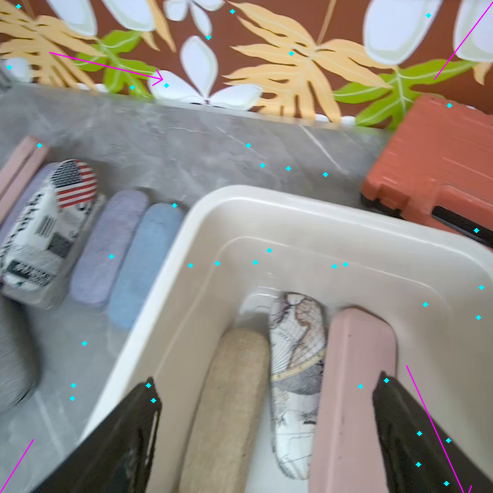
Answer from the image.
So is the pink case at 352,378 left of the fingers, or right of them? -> Right
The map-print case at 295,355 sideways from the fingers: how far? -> Right by 3.7 cm
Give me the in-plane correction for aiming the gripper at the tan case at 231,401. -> Left by 2.6 cm / down by 16.6 cm
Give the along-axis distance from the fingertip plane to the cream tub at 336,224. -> 13.5 cm
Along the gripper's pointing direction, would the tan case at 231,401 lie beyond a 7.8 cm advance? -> Yep
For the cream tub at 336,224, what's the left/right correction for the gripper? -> Right by 5.7 cm
